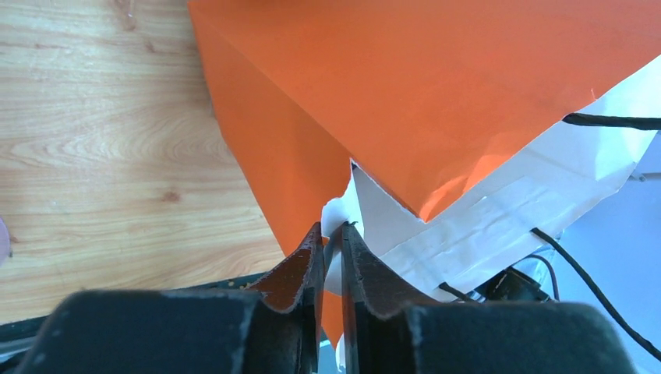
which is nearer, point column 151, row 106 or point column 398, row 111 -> point column 398, row 111
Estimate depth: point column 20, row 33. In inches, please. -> 9.8 inches
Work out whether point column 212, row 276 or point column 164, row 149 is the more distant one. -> point column 212, row 276
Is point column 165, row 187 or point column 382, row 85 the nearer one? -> point column 382, row 85
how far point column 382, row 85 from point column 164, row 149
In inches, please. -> 10.5 inches
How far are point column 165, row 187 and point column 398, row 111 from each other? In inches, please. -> 11.4 inches
